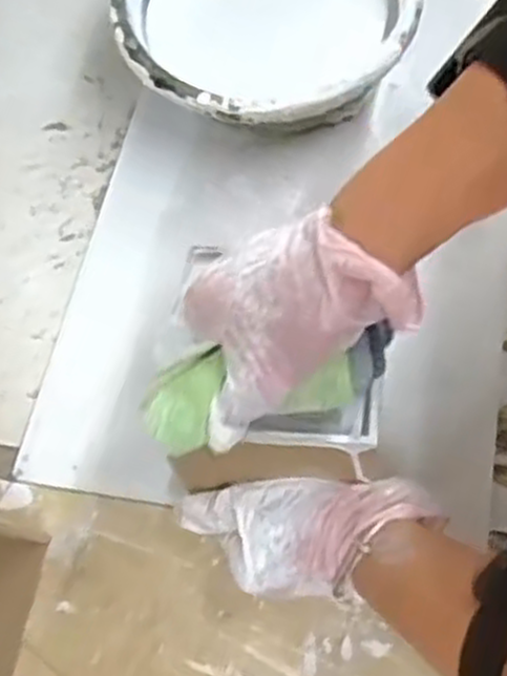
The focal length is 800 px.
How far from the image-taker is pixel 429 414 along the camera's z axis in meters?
0.538

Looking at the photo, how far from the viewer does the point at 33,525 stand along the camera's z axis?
536 millimetres

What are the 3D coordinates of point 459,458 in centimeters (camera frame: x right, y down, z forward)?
(13.5, 7.6, 52.6)

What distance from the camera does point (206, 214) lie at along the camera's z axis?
594 mm

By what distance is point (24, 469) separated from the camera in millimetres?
546

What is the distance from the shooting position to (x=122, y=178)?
61.4 centimetres

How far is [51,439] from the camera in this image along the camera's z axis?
21.56 inches

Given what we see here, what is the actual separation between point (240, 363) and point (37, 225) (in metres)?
0.312

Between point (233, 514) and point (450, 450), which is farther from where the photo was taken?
point (450, 450)

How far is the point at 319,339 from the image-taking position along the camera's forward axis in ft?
1.139

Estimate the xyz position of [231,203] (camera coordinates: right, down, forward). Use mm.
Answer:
(-15, -102, 597)

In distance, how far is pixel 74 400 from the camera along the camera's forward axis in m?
0.554

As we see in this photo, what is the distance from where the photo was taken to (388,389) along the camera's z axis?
54.7cm

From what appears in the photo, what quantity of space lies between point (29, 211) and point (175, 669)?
331 millimetres

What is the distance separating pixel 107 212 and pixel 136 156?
0.165ft

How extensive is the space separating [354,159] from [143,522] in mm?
289

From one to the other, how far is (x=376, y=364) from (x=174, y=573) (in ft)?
0.691

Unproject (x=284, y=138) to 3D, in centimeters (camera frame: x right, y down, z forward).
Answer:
(2.5, -15.3, 59.9)

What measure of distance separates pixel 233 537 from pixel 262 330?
0.519ft
